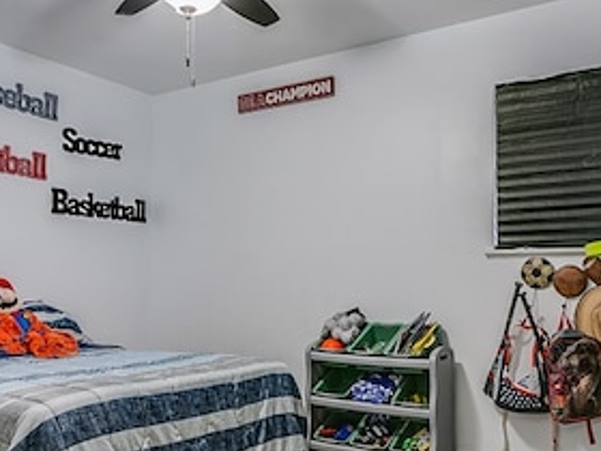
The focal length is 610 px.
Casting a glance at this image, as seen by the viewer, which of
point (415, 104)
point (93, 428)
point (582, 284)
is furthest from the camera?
point (415, 104)

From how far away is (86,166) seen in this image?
4.46 meters

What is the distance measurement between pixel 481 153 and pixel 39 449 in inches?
108

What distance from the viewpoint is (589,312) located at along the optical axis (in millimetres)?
3116

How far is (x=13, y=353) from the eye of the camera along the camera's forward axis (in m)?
3.26

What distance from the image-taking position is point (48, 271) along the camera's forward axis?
4.14 meters

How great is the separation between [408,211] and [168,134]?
7.02 feet

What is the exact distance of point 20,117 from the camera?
4065 millimetres

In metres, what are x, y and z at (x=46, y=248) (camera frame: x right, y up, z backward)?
(-1.72, -0.16, -4.14)

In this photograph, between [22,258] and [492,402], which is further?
[22,258]

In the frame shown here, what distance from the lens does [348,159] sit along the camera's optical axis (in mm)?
3994

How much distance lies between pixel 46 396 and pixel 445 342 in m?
2.27

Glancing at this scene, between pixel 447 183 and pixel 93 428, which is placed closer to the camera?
pixel 93 428

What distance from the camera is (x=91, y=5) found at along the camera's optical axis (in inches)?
136

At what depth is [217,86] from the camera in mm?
4630

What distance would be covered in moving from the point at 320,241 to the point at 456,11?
5.21 feet

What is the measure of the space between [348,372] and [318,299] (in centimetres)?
53

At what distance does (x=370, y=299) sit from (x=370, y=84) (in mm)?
1360

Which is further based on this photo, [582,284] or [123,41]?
[123,41]

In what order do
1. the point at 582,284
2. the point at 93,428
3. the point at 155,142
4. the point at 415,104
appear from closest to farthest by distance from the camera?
the point at 93,428 → the point at 582,284 → the point at 415,104 → the point at 155,142

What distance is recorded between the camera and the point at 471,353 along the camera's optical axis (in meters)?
3.47

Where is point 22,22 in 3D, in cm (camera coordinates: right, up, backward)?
(-163, 118, -368)

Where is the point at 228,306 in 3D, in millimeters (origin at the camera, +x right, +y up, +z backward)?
(-523, -598, -4427)
